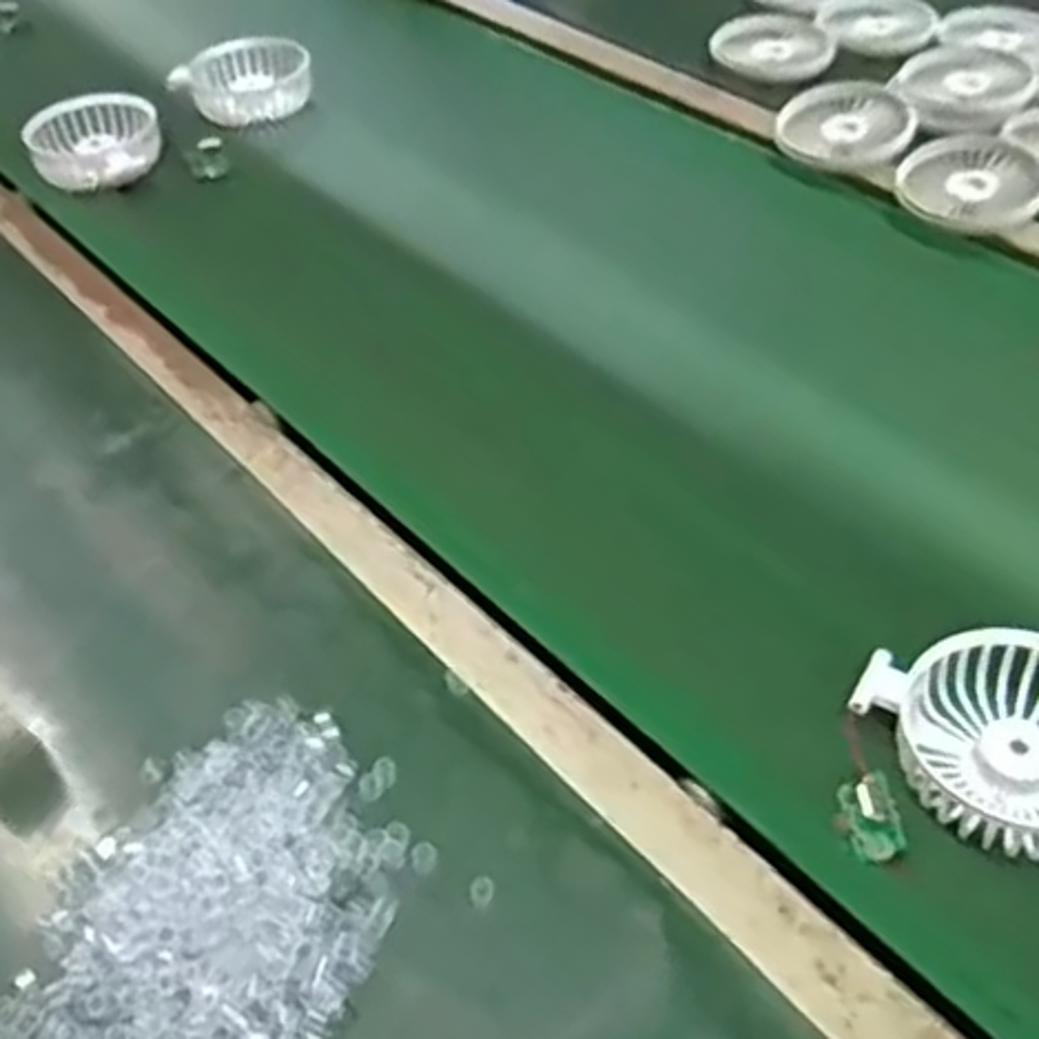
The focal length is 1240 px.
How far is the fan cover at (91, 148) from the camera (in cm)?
86.9
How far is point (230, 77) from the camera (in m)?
0.902
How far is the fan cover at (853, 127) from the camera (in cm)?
83.1
